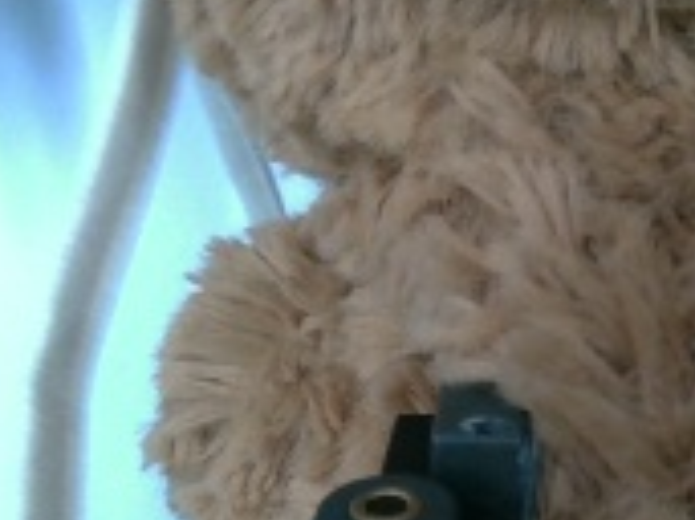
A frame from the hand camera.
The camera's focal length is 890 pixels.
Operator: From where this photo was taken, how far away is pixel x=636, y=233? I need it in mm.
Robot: Roughly 86 millimeters from the viewpoint.
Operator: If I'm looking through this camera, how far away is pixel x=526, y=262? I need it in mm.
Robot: Maybe 88 millimeters.
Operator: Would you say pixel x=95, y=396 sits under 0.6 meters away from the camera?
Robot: yes
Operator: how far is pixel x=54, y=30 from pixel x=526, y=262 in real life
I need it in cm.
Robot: About 38.0 centimeters, straight-line.
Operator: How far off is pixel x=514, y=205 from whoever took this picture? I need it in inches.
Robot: Looks like 3.6 inches.
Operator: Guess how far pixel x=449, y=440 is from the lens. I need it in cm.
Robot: 8.2 centimeters from the camera.
